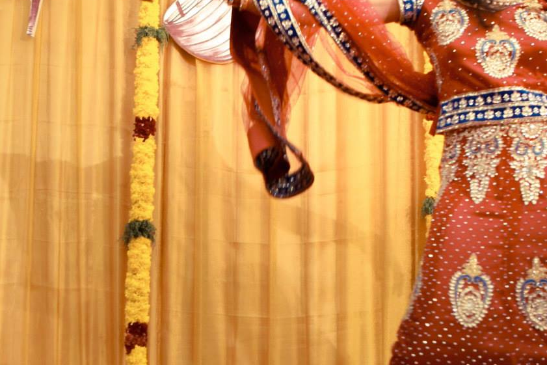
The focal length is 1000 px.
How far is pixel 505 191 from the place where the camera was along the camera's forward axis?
253 cm

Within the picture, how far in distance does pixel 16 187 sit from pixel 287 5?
1.43m

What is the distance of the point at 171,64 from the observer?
370 cm

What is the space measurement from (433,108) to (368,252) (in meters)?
0.97

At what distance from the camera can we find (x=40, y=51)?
12.1 feet

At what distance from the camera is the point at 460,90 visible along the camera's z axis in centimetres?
262

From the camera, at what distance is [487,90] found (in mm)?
2585

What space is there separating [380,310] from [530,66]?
1296 mm

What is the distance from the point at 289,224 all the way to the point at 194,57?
0.71 metres

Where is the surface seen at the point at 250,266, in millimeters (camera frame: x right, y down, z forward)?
(-87, 303, 3617)

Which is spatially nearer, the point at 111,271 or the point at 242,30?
the point at 242,30

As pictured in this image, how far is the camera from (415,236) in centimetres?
366

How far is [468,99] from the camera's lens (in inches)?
102

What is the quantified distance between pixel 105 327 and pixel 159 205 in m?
0.48

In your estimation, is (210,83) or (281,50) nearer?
(281,50)

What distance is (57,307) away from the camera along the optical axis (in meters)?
3.55

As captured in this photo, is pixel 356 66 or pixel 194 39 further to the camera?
pixel 194 39

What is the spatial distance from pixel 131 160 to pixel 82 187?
0.67 ft

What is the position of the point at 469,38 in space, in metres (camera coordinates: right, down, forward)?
(0.50, -0.37, 2.63)

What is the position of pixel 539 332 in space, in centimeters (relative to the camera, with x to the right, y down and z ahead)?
(62, 35, 241)

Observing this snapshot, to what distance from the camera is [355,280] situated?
3642 mm
